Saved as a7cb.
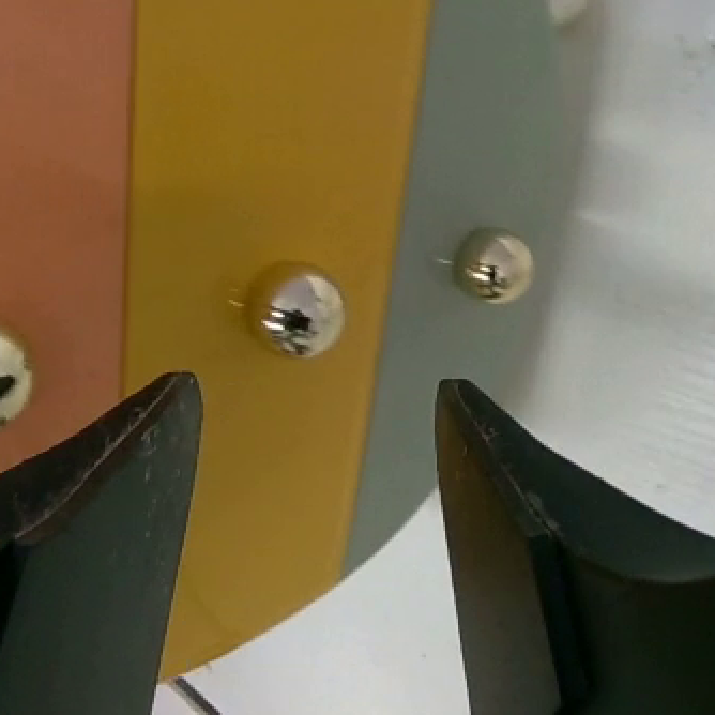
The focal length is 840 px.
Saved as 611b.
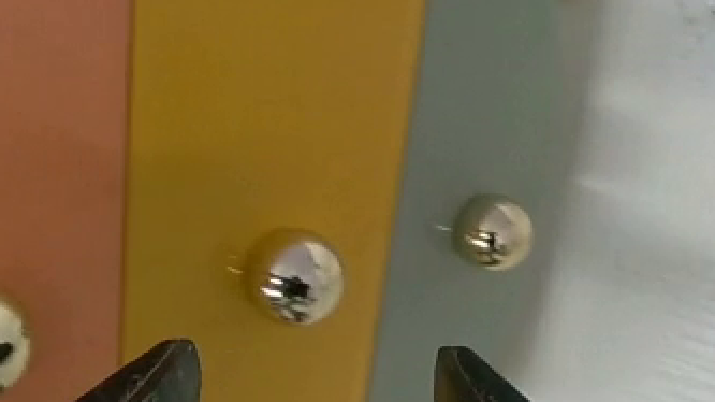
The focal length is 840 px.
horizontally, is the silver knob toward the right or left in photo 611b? right
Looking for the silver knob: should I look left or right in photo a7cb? right
